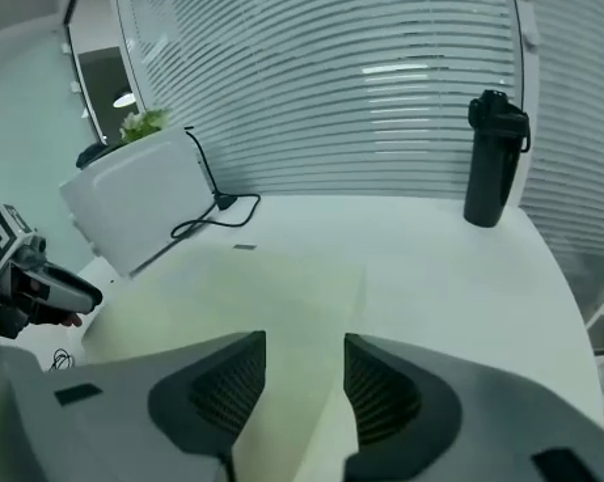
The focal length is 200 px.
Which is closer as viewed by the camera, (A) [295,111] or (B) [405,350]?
(B) [405,350]

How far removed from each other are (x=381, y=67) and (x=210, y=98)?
0.47 meters

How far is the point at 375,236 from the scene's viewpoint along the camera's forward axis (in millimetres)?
323

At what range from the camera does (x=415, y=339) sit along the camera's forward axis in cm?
17.8

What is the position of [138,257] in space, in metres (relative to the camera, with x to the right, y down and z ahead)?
(-0.364, 0.037, 0.368)

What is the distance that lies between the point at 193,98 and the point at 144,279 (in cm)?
54.6

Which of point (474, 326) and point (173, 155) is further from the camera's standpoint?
point (173, 155)

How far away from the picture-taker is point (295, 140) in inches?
18.15

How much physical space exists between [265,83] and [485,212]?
535 millimetres

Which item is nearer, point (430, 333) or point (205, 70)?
point (430, 333)

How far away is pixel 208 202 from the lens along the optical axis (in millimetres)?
483

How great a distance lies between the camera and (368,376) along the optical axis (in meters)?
0.08

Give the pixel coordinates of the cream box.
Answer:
(278, 313)

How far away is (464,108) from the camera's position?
0.863 ft

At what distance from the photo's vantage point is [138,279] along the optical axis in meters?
0.36

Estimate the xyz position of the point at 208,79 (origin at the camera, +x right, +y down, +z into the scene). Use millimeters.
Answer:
(-265, -459, 438)

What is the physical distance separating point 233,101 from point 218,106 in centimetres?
6.5

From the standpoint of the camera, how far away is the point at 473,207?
27.3 cm
